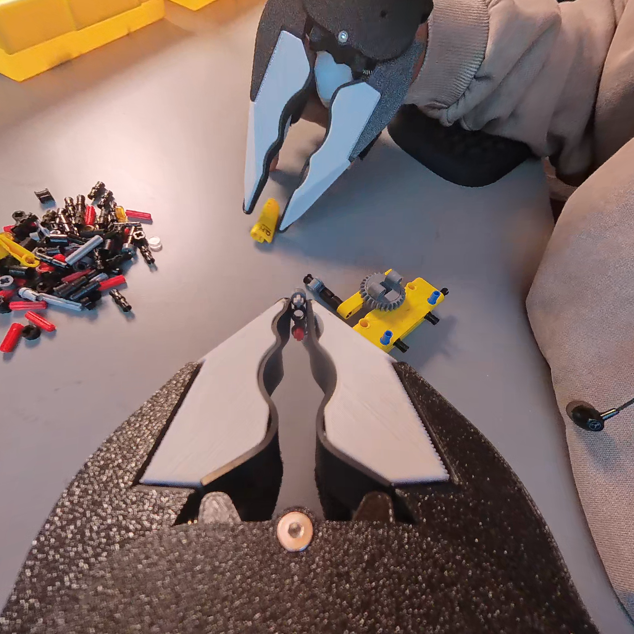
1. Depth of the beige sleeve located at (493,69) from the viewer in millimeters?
275mm.
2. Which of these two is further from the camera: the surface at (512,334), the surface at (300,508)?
The surface at (512,334).
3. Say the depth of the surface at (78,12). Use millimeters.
257mm.
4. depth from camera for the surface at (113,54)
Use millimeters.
301mm.
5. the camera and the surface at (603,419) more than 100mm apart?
Yes.
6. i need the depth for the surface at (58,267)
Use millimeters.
172mm.
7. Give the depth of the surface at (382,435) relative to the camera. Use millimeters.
73mm.
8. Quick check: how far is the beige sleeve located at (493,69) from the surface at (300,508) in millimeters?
357mm.
